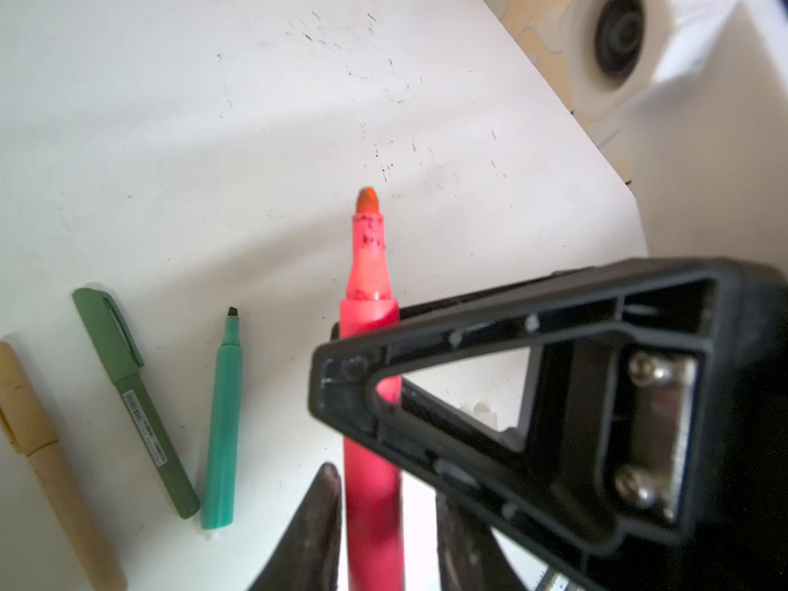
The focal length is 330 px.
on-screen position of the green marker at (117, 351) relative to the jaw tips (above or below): above
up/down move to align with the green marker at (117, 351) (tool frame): down: 2.3 centimeters
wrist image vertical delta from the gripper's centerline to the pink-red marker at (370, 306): up: 4.9 centimeters
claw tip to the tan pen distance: 19.5 centimeters
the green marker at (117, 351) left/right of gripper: left
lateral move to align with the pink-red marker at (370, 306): left: 0.5 centimeters
